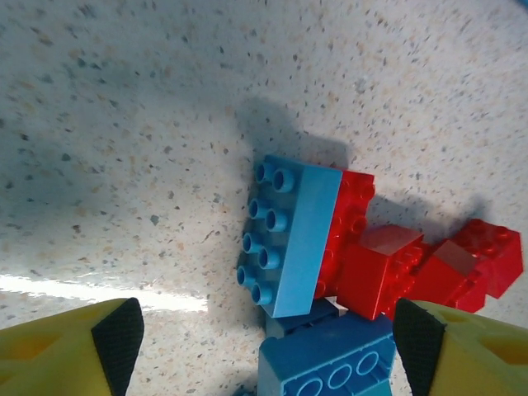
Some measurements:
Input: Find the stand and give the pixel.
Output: can't see any stand
